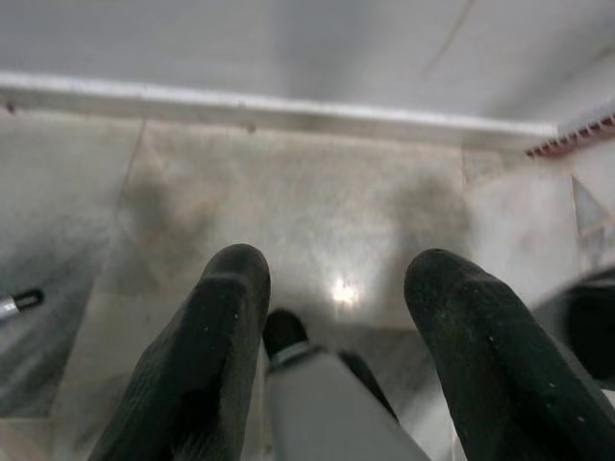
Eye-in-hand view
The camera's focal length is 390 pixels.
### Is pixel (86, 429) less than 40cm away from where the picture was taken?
No

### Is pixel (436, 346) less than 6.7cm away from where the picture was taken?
No

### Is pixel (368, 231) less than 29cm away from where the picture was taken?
No

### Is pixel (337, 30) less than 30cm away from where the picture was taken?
No

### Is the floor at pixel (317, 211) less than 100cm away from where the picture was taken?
Yes

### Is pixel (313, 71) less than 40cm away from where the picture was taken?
No

